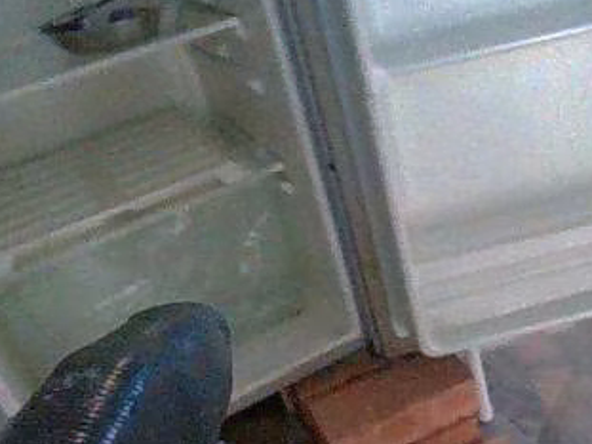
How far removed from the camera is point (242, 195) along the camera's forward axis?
0.950 meters

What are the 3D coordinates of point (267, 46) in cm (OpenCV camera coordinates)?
(-2.7, -18.0, 84.3)

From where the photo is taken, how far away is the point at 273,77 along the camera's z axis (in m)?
0.862

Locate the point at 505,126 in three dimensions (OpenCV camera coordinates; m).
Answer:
(0.220, -0.100, 0.804)

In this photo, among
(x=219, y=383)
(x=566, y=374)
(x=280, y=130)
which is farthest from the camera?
(x=566, y=374)

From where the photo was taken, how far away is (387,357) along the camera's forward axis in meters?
1.000

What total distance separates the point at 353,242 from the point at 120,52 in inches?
12.60

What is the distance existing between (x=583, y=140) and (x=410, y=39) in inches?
9.79

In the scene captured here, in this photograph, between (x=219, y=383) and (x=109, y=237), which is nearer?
(x=219, y=383)

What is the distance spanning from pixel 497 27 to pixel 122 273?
0.508 metres

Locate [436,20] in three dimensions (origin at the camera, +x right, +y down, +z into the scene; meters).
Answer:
(0.133, -0.188, 0.735)

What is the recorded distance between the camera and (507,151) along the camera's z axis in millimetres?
823

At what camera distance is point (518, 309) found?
0.845 m

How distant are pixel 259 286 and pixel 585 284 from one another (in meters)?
0.417

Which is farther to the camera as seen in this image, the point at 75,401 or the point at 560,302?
the point at 560,302

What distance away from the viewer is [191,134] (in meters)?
1.013

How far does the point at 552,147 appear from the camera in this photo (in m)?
0.831

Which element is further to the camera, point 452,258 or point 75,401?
point 452,258

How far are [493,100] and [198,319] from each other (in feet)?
2.402

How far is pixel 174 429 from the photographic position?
82 mm

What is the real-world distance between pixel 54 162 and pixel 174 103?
17.0cm

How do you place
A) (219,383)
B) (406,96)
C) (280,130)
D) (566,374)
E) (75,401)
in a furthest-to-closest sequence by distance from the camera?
(566,374), (280,130), (406,96), (219,383), (75,401)

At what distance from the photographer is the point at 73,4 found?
1.019 m
